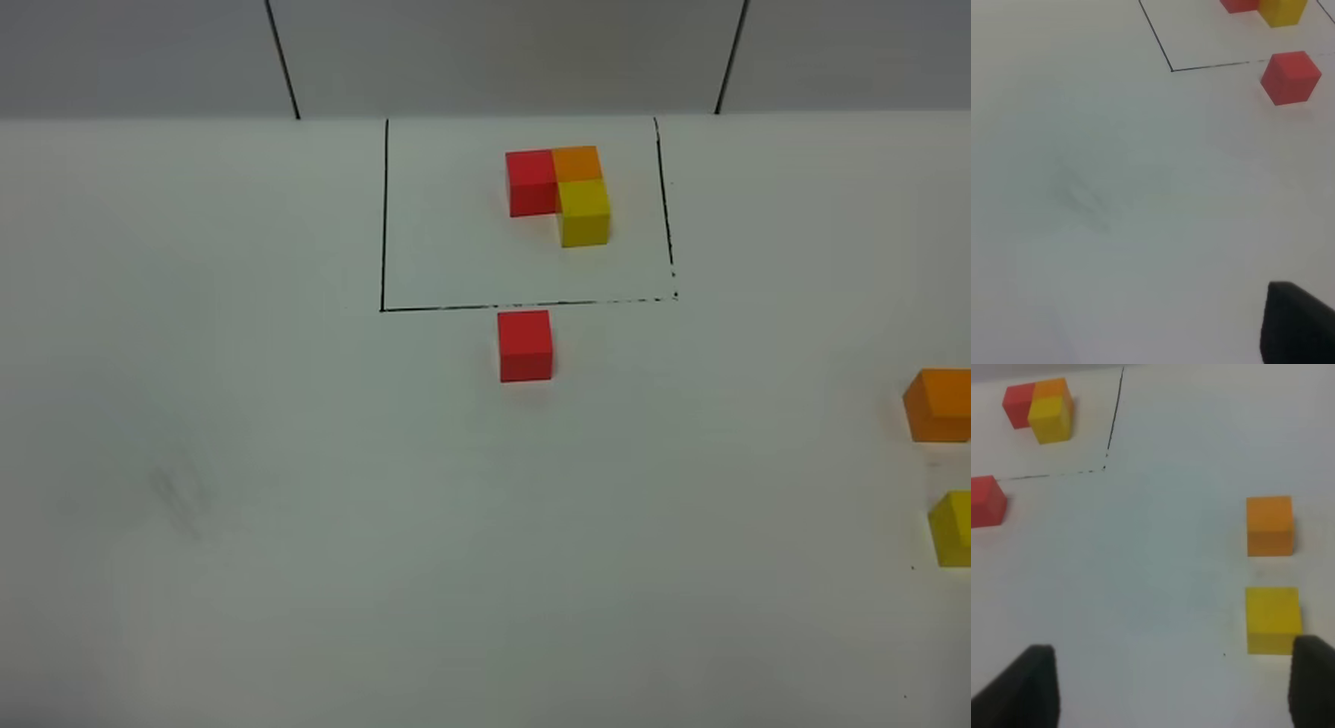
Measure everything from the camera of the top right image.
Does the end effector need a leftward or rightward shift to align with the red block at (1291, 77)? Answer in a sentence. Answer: To grasp the red block at (1291, 77), the jaws have to slide right.
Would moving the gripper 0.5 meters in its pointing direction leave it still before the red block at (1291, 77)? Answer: No.
